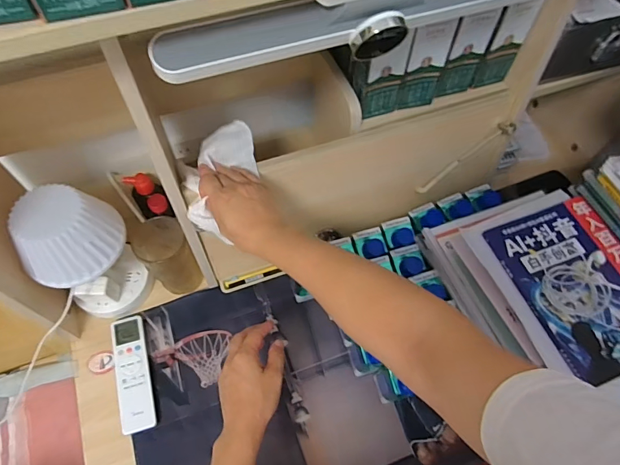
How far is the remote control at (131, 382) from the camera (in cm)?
61.8
